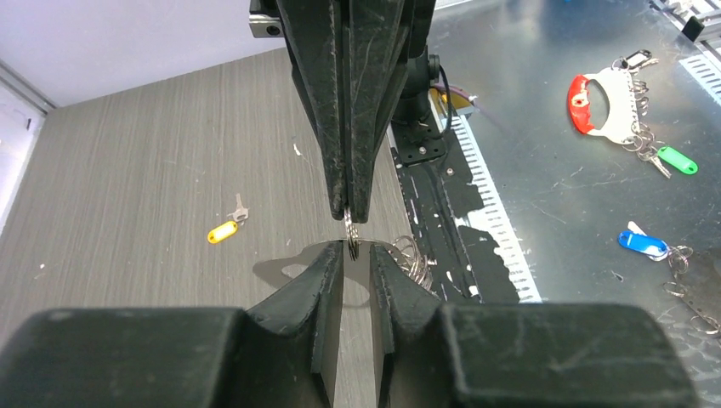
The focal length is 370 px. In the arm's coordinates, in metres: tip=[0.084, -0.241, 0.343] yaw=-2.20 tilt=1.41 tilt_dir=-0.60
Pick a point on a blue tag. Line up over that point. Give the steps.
Blue tag: at (644, 244)
Where the gripper would land: (415, 363)
Offset right in the picture ≈ 0.285 m
Offset up in the picture ≈ 0.122 m
Picture right, in the arm's axes = (cos(yaw), sin(yaw)) = (cos(-2.20), sin(-2.20)) = (-0.589, -0.808)
Picture up, in the arm's axes = (-sin(yaw), cos(yaw)) = (0.808, -0.589)
Move = offset right × picture right + offset up × picture up = 0.285 × (-0.589, -0.808) + 0.122 × (0.808, -0.589) = (-0.069, -0.302) m
Goal = tip + move = (0.084, -0.241) + (-0.069, -0.302) = (0.015, -0.543) m
Length of the move = √((-0.069)² + (-0.302)²) = 0.310 m
Already lined up (within 0.02 m)? 0.310 ≥ 0.02, so no
